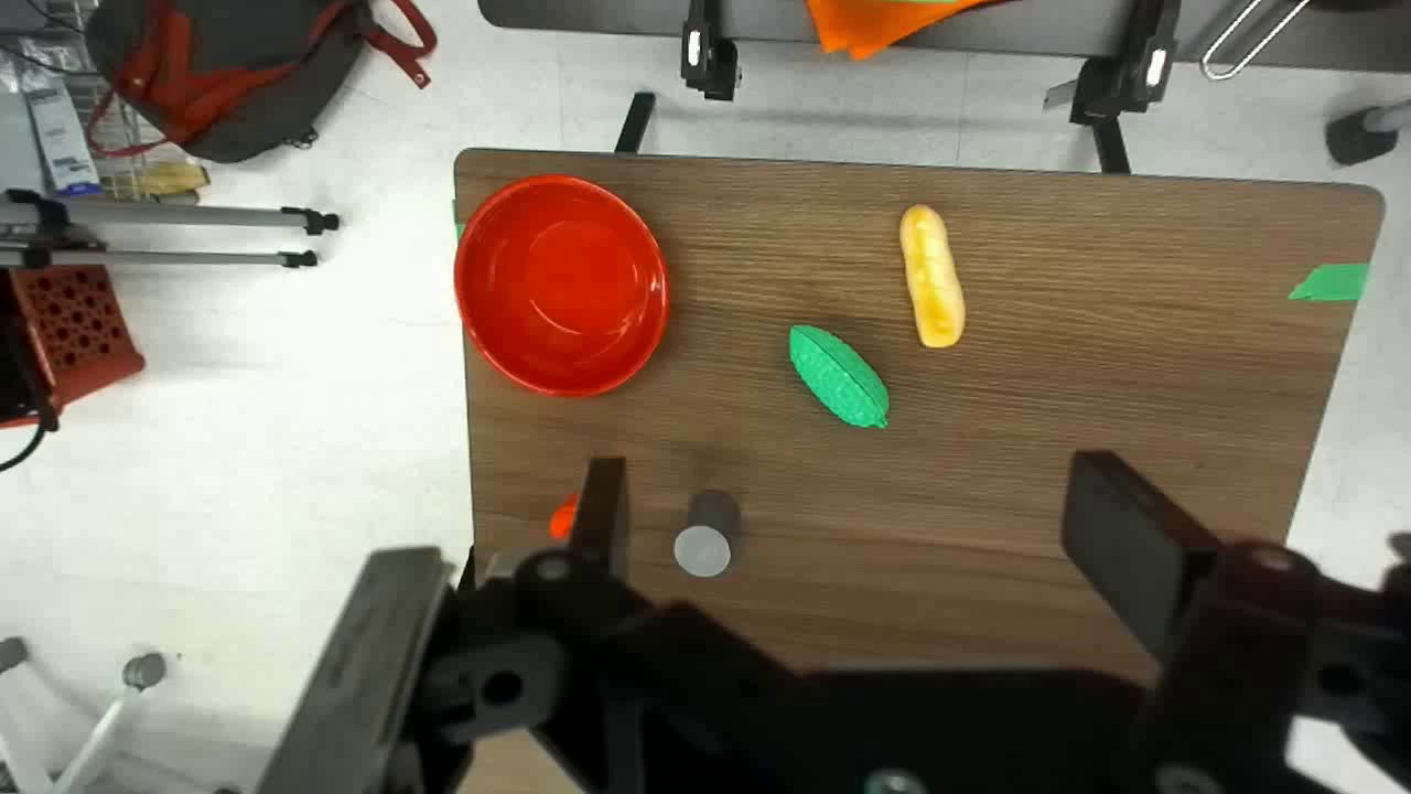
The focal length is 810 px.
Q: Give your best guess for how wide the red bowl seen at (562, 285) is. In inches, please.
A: 6.1 inches
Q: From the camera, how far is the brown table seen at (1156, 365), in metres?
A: 0.572 metres
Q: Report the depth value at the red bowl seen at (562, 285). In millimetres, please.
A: 628 millimetres
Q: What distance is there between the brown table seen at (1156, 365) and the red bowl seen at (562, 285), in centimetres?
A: 43.9 centimetres
